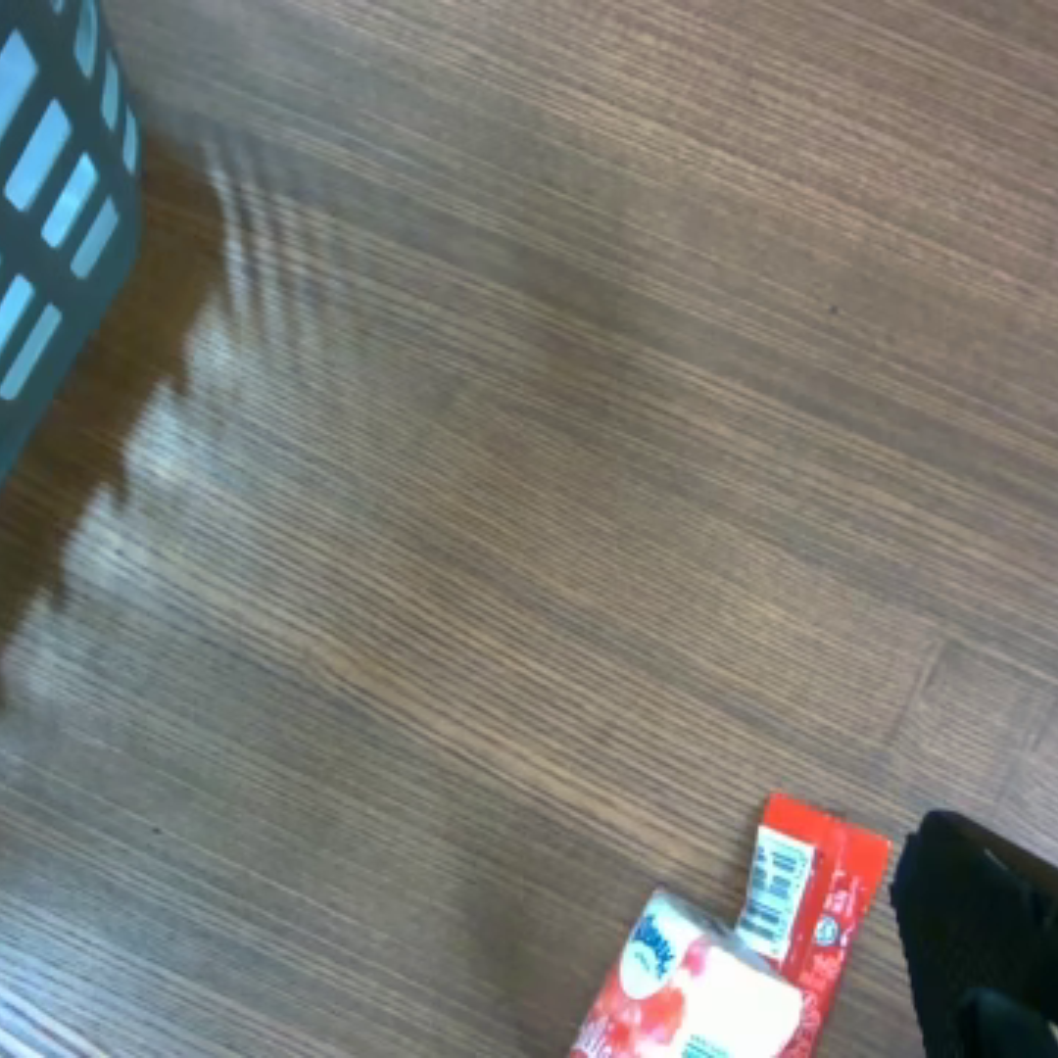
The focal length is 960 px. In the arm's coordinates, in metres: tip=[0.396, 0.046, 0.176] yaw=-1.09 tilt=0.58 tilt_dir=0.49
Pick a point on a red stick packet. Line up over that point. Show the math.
Red stick packet: at (818, 871)
Where the gripper would land: (433, 726)
Error right in the image ~ 0.109 m
Error up in the image ~ -0.040 m
Image right, in the arm's axes = (cos(yaw), sin(yaw)) = (cos(-1.09), sin(-1.09)) = (0.462, -0.887)
Image up, in the arm's axes = (-sin(yaw), cos(yaw)) = (0.887, 0.462)
Move = error right * image right + error up * image up = 0.109 * (0.462, -0.887) + (-0.040) * (0.887, 0.462) = (0.015, -0.115) m
Target = tip + move = (0.396, 0.046) + (0.015, -0.115) = (0.411, -0.069) m
Length of the move = sqrt(0.015**2 + (-0.115)**2) = 0.116 m
Lined up before the move (within 0.02 m)? 0.116 >= 0.02, so no
